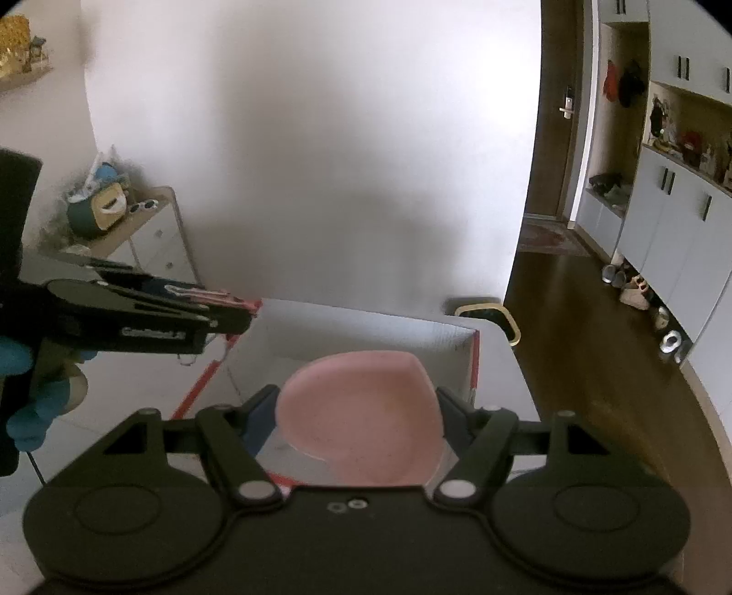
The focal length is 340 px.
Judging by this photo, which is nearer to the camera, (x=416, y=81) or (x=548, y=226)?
(x=416, y=81)

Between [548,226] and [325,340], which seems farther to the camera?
[548,226]

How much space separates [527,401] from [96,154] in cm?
154.0

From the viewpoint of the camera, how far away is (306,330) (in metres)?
0.427

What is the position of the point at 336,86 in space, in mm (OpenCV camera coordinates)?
(-69, -658, 839)

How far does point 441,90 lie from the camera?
0.825 m

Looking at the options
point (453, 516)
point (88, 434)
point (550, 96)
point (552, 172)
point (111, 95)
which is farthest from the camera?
point (552, 172)

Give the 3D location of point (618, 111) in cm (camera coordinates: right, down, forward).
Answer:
(194.2, -150.4, 165.9)

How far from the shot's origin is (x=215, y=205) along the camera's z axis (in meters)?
1.099

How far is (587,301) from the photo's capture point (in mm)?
1705

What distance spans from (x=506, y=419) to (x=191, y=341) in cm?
14.2

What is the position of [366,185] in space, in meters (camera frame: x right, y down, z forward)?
(0.019, -0.405, 1.041)

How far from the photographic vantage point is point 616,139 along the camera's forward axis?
5.927 feet

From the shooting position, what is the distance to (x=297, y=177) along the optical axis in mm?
1034

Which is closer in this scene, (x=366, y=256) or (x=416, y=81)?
(x=416, y=81)

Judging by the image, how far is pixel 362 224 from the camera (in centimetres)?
113.2

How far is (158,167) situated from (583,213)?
9.173 feet

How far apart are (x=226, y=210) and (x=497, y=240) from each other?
974mm

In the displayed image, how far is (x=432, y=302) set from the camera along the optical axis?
52.27 inches

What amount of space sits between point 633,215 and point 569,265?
0.596m

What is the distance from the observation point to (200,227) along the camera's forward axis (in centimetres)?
115.7

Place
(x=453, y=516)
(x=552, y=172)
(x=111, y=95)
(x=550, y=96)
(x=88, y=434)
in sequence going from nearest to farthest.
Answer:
(x=453, y=516) < (x=88, y=434) < (x=111, y=95) < (x=550, y=96) < (x=552, y=172)

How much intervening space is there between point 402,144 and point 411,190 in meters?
0.157
